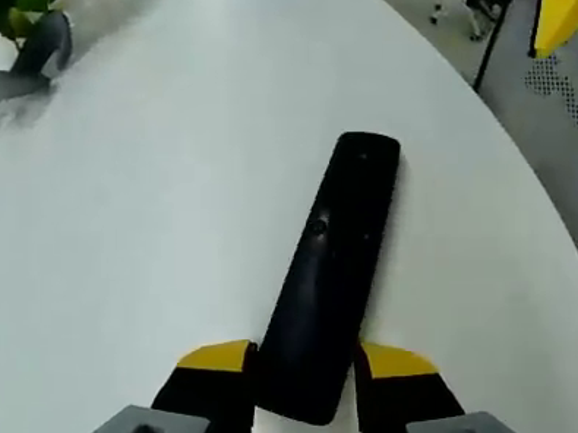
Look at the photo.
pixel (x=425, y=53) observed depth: 23.4cm.
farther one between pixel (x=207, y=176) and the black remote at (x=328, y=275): Pixel (x=207, y=176).
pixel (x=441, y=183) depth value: 16.6cm.
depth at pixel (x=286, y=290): 12.4cm.
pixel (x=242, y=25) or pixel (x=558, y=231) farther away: Pixel (x=242, y=25).
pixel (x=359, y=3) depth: 29.9cm.
